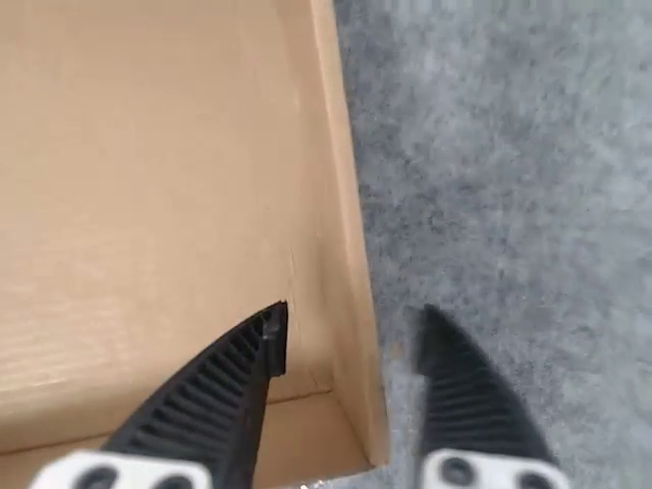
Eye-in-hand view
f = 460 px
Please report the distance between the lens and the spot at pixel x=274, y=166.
Looks like 16.5 centimetres.
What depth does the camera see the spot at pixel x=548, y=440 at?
17.1 centimetres.
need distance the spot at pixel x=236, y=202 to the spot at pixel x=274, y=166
That's roughly 1.9 centimetres.
